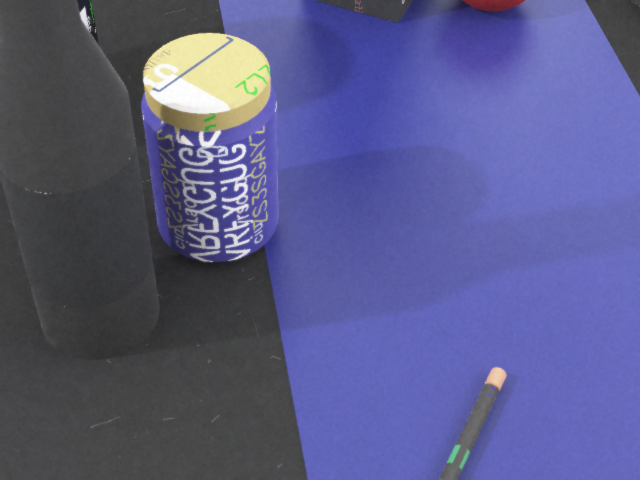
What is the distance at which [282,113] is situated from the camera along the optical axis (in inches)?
26.55

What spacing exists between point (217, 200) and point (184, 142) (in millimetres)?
39

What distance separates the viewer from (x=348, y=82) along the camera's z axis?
2.282 ft

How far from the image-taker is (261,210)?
57.2cm

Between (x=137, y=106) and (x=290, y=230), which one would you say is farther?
(x=137, y=106)

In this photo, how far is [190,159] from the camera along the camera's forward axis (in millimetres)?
531

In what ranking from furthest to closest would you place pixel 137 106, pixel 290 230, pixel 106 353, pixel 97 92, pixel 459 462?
pixel 137 106 → pixel 290 230 → pixel 106 353 → pixel 459 462 → pixel 97 92

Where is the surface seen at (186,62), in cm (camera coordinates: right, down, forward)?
(-6.4, -8.5, 53.4)

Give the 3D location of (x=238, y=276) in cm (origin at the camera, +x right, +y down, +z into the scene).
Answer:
(-4.3, 1.9, 58.5)

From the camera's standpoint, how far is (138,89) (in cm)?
68.9

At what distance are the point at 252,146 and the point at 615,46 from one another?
306mm

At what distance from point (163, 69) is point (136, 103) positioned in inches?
6.07

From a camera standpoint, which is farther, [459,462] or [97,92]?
[459,462]

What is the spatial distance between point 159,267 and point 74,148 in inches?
5.95

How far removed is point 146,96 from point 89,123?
8.7 centimetres

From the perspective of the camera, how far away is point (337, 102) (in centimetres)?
68.2

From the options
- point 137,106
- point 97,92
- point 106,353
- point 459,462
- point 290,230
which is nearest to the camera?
point 97,92

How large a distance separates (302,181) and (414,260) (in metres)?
0.085

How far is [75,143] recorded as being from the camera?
447mm

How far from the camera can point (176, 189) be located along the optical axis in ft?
1.804

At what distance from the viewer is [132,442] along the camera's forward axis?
0.515 meters

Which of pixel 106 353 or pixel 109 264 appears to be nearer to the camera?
pixel 109 264

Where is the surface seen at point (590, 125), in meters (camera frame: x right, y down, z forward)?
(0.163, -0.069, 0.670)
